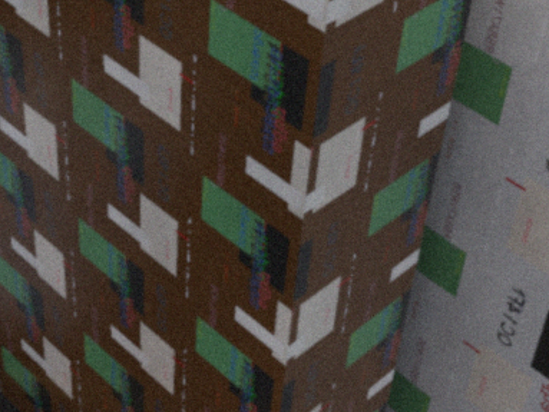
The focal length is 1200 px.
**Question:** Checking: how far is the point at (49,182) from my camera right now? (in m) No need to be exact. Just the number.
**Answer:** 0.38

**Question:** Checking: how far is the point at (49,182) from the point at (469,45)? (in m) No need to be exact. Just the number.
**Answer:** 0.14

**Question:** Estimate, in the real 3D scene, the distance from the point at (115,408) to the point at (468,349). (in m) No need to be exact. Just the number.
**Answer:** 0.13

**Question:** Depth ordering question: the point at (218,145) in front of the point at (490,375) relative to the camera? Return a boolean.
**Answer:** True

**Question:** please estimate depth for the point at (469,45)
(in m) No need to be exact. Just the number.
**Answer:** 0.32

